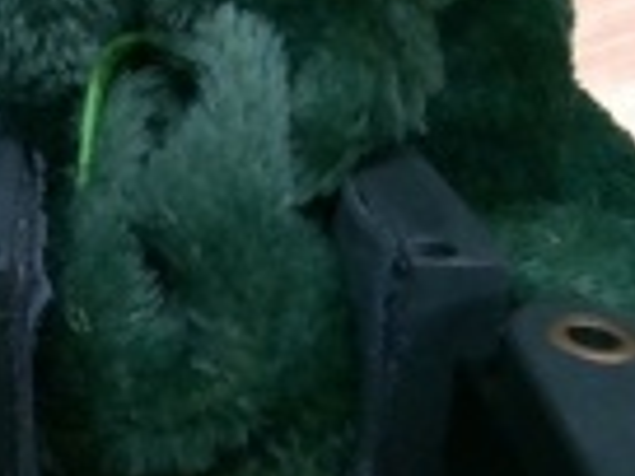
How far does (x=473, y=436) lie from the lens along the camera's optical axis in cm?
8.1

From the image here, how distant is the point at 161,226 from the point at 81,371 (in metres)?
0.013

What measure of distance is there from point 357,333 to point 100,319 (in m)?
0.021

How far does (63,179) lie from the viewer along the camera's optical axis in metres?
0.087

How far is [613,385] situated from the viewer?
0.073 meters

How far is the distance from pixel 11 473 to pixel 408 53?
4.7 centimetres

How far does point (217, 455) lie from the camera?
0.273ft

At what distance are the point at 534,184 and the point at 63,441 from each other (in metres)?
0.050

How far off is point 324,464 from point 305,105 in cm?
3.0

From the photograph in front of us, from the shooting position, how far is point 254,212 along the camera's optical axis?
8.0 centimetres

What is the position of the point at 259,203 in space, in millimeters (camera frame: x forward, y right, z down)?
(80, -5, -3)

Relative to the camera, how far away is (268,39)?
80 mm

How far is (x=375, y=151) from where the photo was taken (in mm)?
90

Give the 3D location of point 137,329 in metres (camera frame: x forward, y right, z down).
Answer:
(0.080, -0.014, 0.007)

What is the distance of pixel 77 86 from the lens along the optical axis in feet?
0.274

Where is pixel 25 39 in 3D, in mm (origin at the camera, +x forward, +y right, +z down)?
(84, -25, -17)

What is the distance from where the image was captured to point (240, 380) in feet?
0.267
